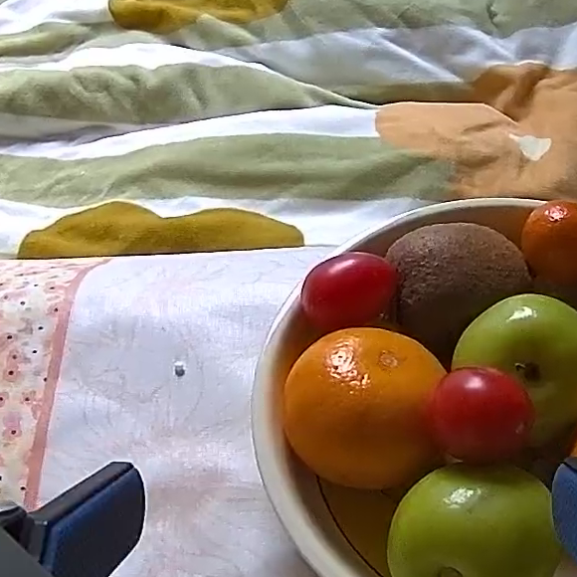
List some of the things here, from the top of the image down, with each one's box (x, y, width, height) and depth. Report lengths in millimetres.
1. brown kiwi: [386, 222, 144, 143], 279 mm
2. red tomato: [300, 252, 97, 80], 271 mm
3. orange fruit: [283, 327, 162, 162], 239 mm
4. red tomato: [427, 367, 107, 96], 220 mm

